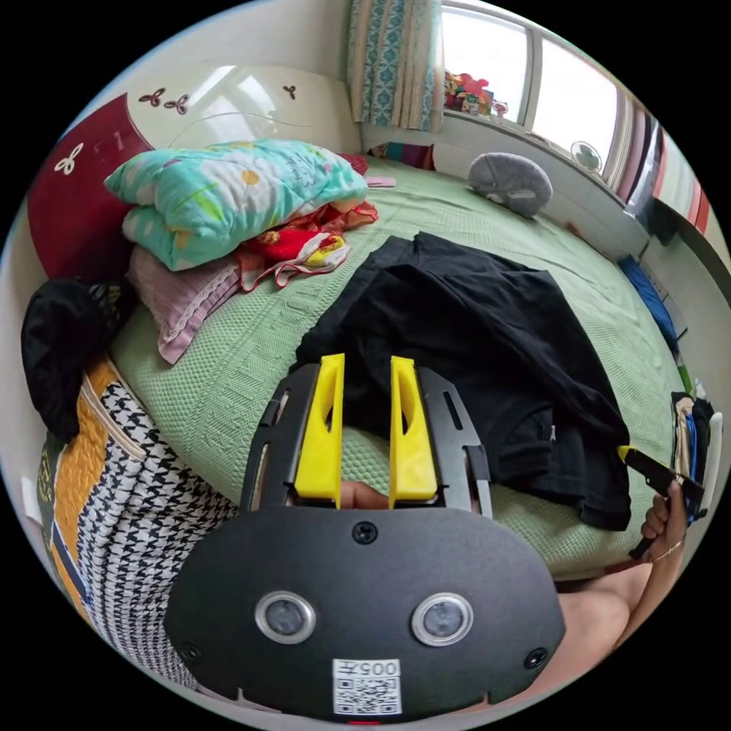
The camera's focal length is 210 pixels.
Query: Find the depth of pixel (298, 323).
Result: It's about 30.8 centimeters away.
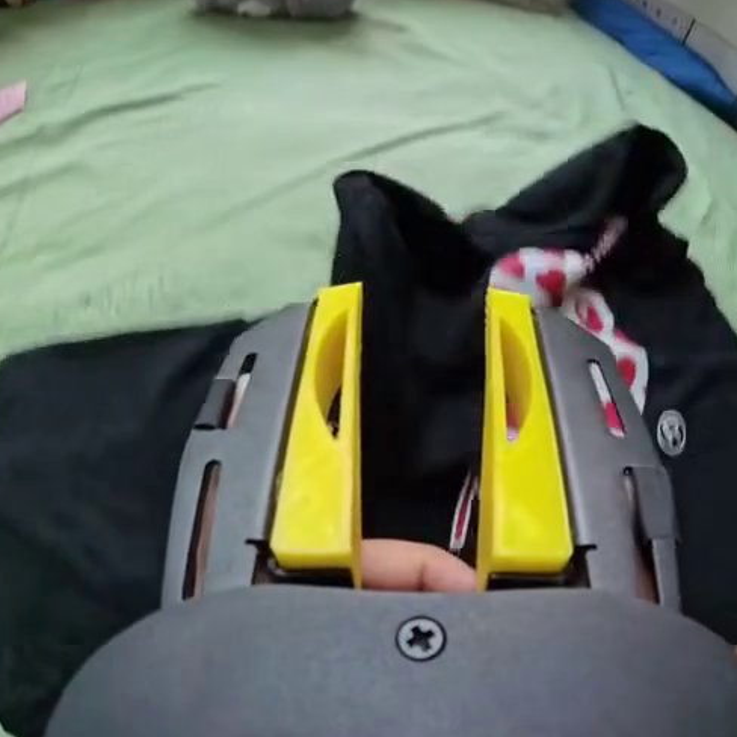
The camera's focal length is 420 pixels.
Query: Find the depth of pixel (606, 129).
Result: It's about 68.5 centimeters away.
